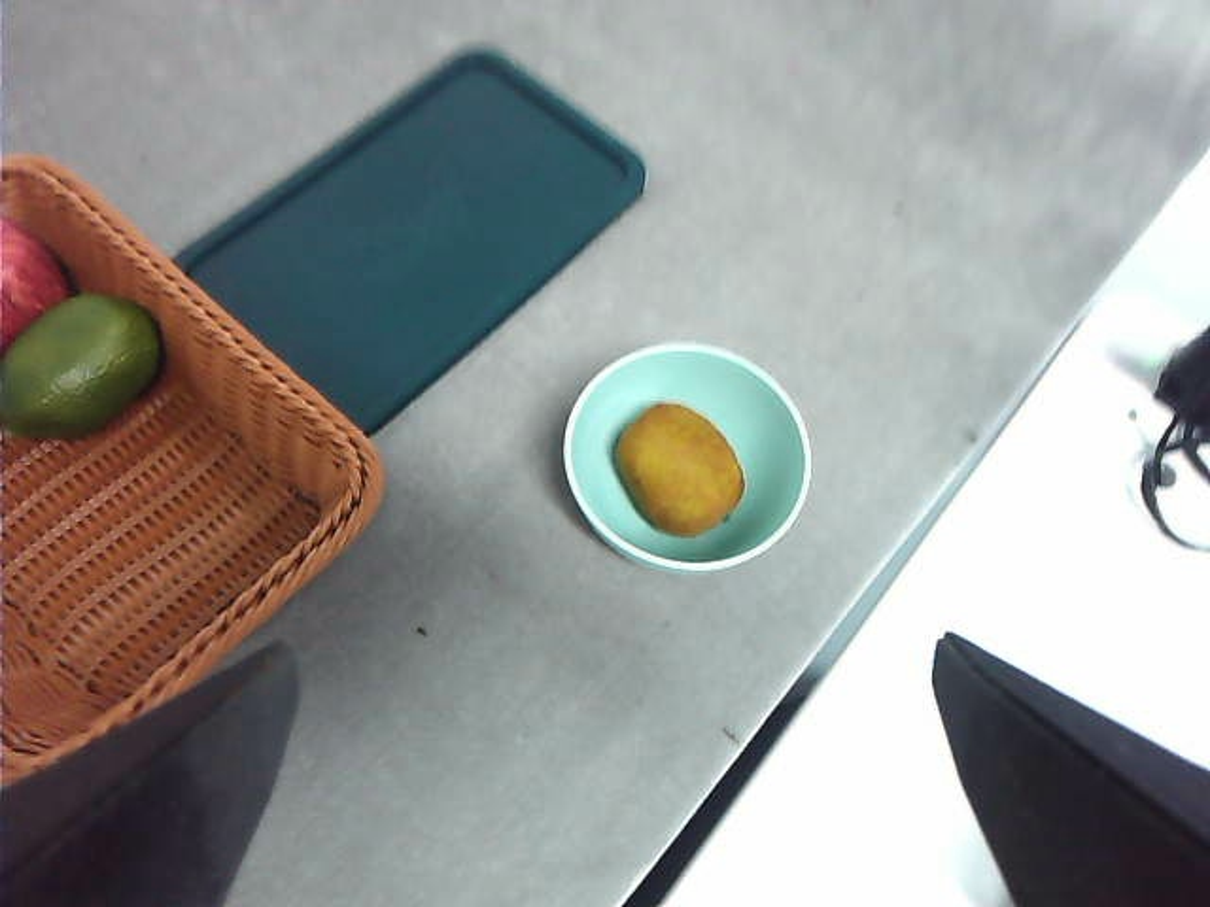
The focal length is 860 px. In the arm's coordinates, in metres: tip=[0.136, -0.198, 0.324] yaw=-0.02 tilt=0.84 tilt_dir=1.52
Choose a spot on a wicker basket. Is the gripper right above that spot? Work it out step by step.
Wicker basket: pixel (161, 533)
Where the gripper would land: (601, 830)
Error right in the image ≈ -0.219 m
Error up in the image ≈ 0.134 m
Image right, in the arm's axes = (cos(yaw), sin(yaw)) = (cos(-0.02), sin(-0.02)) = (1.000, -0.020)
Image up, in the arm's axes = (-sin(yaw), cos(yaw)) = (0.020, 1.000)
Move = error right × image right + error up × image up = -0.219 × (1.000, -0.020) + 0.134 × (0.020, 1.000) = (-0.216, 0.138) m
New position = tip + move = (0.136, -0.198) + (-0.216, 0.138) = (-0.080, -0.060) m
Length of the move = √((-0.216)² + 0.138²) = 0.256 m
Lined up (within 0.02 m)? 0.256 ≥ 0.02, so no
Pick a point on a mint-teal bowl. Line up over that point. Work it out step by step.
Mint-teal bowl: pixel (715, 382)
Where the gripper would land: (601, 830)
Error right in the image ≈ 0.059 m
Error up in the image ≈ 0.217 m
Image right, in the arm's axes = (cos(yaw), sin(yaw)) = (cos(-0.02), sin(-0.02)) = (1.000, -0.020)
Image up, in the arm's axes = (-sin(yaw), cos(yaw)) = (0.020, 1.000)
Move = error right × image right + error up × image up = 0.059 × (1.000, -0.020) + 0.217 × (0.020, 1.000) = (0.063, 0.216) m
New position = tip + move = (0.136, -0.198) + (0.063, 0.216) = (0.199, 0.018) m
Length of the move = √(0.063² + 0.216²) = 0.225 m
Lined up to begin with (within 0.02 m)? 0.225 ≥ 0.02, so no
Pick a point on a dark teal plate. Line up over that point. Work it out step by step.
Dark teal plate: pixel (375, 265)
Where the gripper would land: (601, 830)
Error right in the image ≈ -0.137 m
Error up in the image ≈ 0.306 m
Image right, in the arm's axes = (cos(yaw), sin(yaw)) = (cos(-0.02), sin(-0.02)) = (1.000, -0.020)
Image up, in the arm's axes = (-sin(yaw), cos(yaw)) = (0.020, 1.000)
Move = error right × image right + error up × image up = -0.137 × (1.000, -0.020) + 0.306 × (0.020, 1.000) = (-0.131, 0.309) m
New position = tip + move = (0.136, -0.198) + (-0.131, 0.309) = (0.005, 0.111) m
Length of the move = √((-0.131)² + 0.309²) = 0.336 m
Lined up to begin with (within 0.02 m)? 0.336 ≥ 0.02, so no
